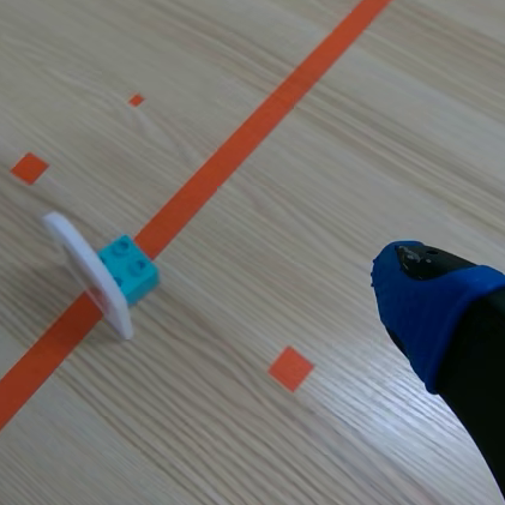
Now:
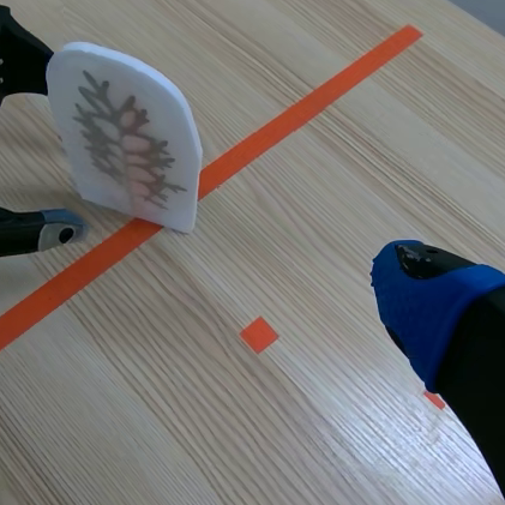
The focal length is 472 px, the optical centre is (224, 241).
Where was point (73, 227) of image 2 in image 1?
moved
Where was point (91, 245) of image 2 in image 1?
[73, 295]
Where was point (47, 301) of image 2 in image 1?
[33, 376]
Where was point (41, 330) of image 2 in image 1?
[32, 413]
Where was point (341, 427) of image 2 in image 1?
[406, 461]
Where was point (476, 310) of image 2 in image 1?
on the gripper
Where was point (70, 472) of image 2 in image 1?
out of view
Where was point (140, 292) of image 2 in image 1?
[142, 343]
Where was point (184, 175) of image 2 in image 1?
moved
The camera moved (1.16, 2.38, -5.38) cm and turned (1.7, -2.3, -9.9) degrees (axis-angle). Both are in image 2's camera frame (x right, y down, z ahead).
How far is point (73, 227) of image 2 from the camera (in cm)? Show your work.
Match in image 1: it moved, so can't triangulate
Estimated depth ≈ 28.2 cm
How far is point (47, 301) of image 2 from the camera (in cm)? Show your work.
Match in image 1: (33, 376)
Lens distortion: small
Without the rotation = (33, 376) rotated by (-1.7, 2.3, 9.9) degrees = (32, 356)
Parallax in y = 356 - 301 = 55 px
Pixels from centre = 356 - 241 = 115 px
Depth = (focal length * move down - pixels from centre * move ahead) / parallax = (472 * 2.38 - 115 * (-5.38)) / 55 = (1123.36 - (-618.7)) / 55 = 1742.06 / 55 = 31.7 cm
